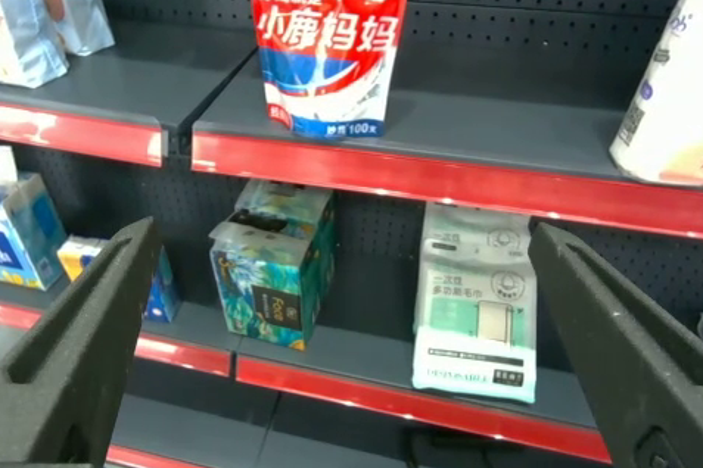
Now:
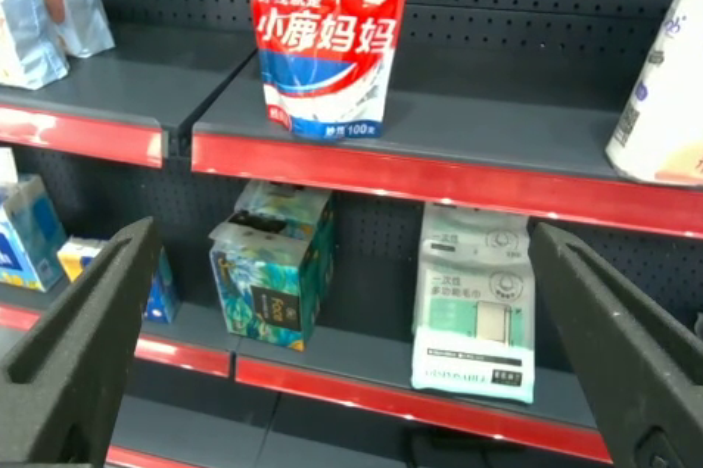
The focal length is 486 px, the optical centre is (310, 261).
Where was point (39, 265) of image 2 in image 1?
[39, 264]
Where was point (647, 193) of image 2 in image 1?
[650, 193]
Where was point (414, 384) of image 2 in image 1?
[416, 384]
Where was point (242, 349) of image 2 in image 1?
[243, 348]
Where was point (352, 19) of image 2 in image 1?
[354, 17]
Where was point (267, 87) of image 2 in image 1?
[268, 86]
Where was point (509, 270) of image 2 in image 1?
[510, 269]
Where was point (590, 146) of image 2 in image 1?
[594, 145]
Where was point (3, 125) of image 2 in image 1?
[4, 124]
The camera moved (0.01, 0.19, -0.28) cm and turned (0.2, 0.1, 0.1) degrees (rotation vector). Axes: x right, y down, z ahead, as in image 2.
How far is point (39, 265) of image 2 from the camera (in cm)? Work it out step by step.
Same point in image 1: (39, 264)
Lens distortion: small
Corrected for the turn = (39, 264) rotated by (-0.2, -0.1, -0.1) degrees = (38, 266)
Disparity in x = 38 - 39 = -1 px, too small to triangulate
Estimated depth ≈ 76.4 cm
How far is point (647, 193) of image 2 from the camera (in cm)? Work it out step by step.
Same point in image 1: (650, 193)
Lens distortion: small
Corrected for the turn = (650, 193) rotated by (-0.2, -0.1, -0.1) degrees = (648, 194)
Disparity in x = 648 - 647 = 1 px, too small to triangulate
Estimated depth ≈ 42.1 cm
